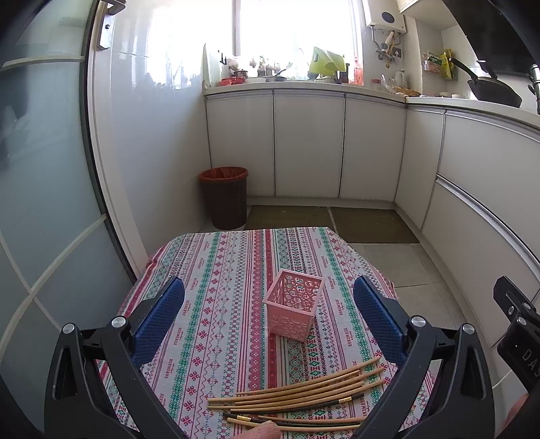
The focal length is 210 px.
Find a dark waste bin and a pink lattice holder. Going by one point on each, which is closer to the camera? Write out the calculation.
Dark waste bin: at (223, 185), depth ≈ 97.5 cm
Pink lattice holder: at (291, 299), depth ≈ 35.0 cm
Depths: 35.0 < 97.5
Answer: pink lattice holder
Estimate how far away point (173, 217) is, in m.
0.838
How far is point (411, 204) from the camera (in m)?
0.975
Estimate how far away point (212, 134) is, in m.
1.125
